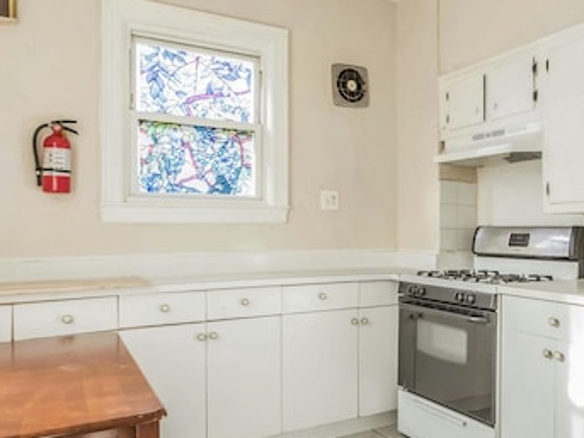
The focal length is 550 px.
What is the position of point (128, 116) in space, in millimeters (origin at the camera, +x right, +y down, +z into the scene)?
(-844, -533, 3132)

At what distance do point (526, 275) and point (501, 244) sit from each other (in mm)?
269

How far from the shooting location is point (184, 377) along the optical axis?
8.79 ft

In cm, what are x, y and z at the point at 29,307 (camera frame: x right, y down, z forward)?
(-104, 37, 240)

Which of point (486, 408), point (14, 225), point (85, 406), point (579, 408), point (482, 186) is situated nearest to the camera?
point (85, 406)

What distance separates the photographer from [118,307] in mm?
2563

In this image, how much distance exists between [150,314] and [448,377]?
1470 millimetres

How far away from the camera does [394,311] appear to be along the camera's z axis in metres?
3.17

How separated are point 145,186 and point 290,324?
110cm

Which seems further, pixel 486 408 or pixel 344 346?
pixel 344 346

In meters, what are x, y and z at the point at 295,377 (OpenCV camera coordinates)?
(0.03, 0.85, 2.92)

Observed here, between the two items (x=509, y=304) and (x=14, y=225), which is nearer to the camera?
(x=509, y=304)

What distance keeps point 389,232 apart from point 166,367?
1.77m

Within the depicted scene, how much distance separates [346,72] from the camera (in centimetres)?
366

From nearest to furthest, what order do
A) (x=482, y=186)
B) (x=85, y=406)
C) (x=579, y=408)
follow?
(x=85, y=406) < (x=579, y=408) < (x=482, y=186)

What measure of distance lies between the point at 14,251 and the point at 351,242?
6.15 feet

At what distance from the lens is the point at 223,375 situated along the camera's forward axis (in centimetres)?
277

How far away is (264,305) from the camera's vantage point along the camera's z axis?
2.87 metres

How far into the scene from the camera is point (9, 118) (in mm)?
2865

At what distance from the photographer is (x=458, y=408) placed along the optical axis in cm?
258

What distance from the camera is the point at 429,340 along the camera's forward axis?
111 inches

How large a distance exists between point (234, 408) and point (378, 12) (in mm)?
2714

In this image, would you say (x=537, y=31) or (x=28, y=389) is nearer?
(x=28, y=389)
